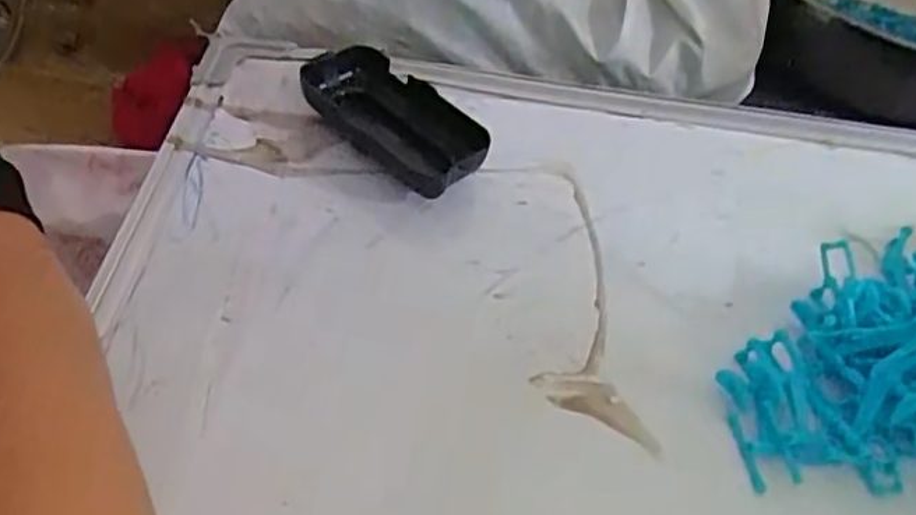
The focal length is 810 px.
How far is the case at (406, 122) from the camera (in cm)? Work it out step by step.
Edges: (313, 57), (469, 174)
True span: about 10.6 cm
Span in pixels = sqrt((469 - 313)^2 + (174 - 57)^2) = 195 px
Distance = focal length * true span / span in pixels = 810 * 10.6 / 195 = 44.0 cm
